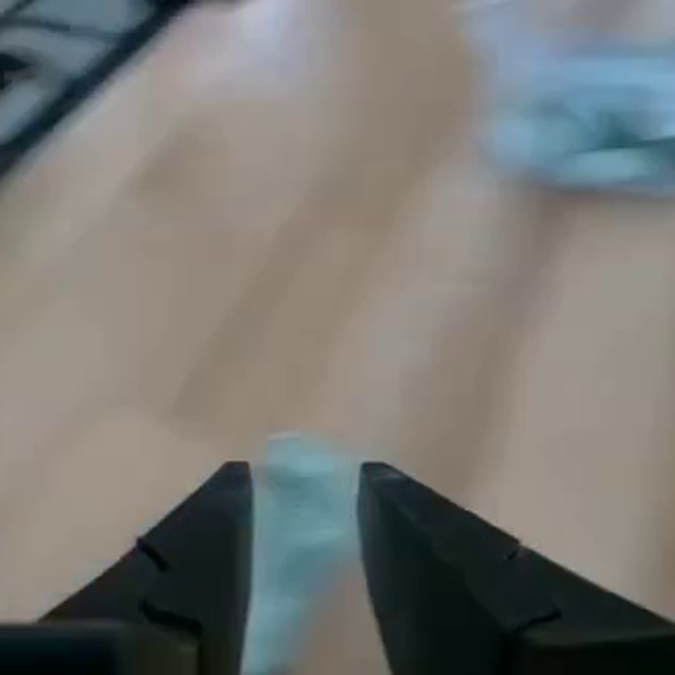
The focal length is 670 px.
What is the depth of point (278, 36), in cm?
29.1
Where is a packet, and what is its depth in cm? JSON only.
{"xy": [293, 515], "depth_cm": 15.3}
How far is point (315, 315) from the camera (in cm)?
19.0
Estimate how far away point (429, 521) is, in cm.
8.1
